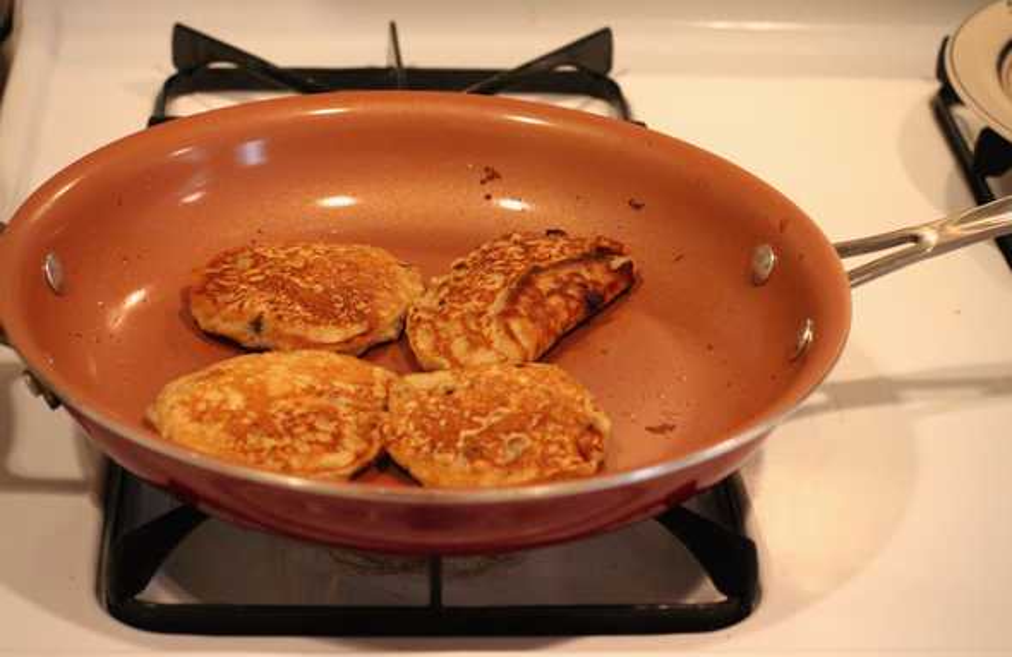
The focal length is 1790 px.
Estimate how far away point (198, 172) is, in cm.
77.8
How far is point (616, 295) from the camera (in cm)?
76.0
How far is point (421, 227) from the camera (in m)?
0.800
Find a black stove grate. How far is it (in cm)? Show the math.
Pixel: (433, 616)
Edges: (294, 71), (484, 632)
Apparent size = √((484 - 294)² + (632 - 71)²) = 592 px
Real size ≈ 21.3 cm
Depth = focal length × real size / apparent size = 1790 × 21.3 / 592 = 64.4 cm
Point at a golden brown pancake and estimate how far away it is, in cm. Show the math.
Pixel: (280, 412)
Edges: (150, 410), (383, 412)
Apparent size = √((383 - 150)² + (412 - 410)²) = 233 px
Real size ≈ 8.6 cm
Depth = focal length × real size / apparent size = 1790 × 8.6 / 233 = 66.1 cm
